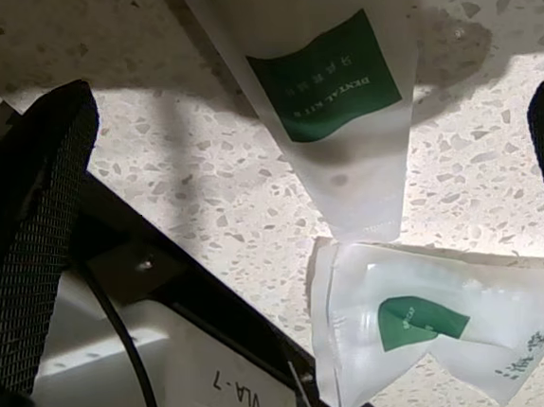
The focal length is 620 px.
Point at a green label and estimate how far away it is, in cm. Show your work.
Position in the image: (328, 82)
Opposite edges: (272, 103), (382, 56)
Size in pixels = √((382 − 272)² + (103 − 56)²) = 120 px
Real size ≈ 2.6 cm
Distance = focal length × real size ÷ size in pixels = 620 × 2.6 ÷ 120 = 13.4 cm
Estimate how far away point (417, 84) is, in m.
0.15
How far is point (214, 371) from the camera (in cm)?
42.7
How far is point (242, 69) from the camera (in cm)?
13.5
